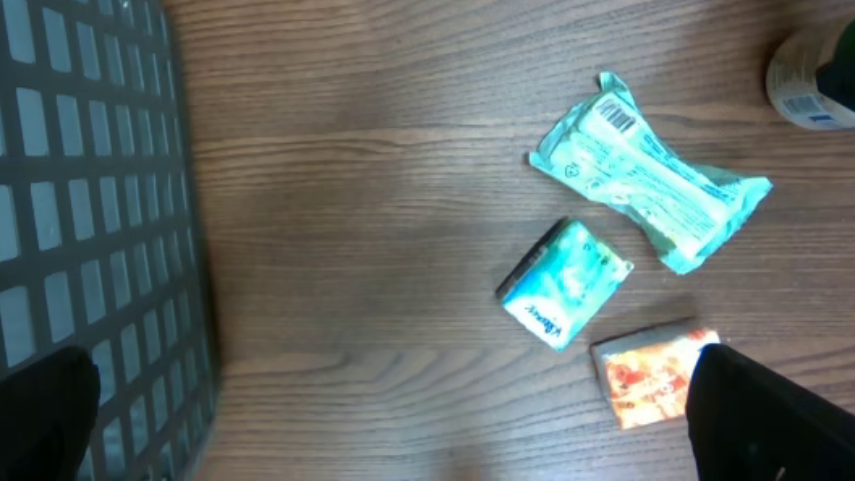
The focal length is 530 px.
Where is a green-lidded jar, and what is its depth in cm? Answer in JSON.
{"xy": [831, 68], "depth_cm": 27.0}
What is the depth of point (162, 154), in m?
0.32
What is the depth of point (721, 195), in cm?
31.7
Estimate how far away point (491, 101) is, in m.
0.36
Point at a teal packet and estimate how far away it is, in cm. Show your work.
Position in the image: (690, 203)
Opposite edges: (569, 112), (733, 234)
Span in the image = sqrt((733 - 569)^2 + (234 - 112)^2) = 204 px
True span ≈ 12.4 cm
Depth = focal length * true span / span in the image = 530 * 12.4 / 204 = 32.2 cm
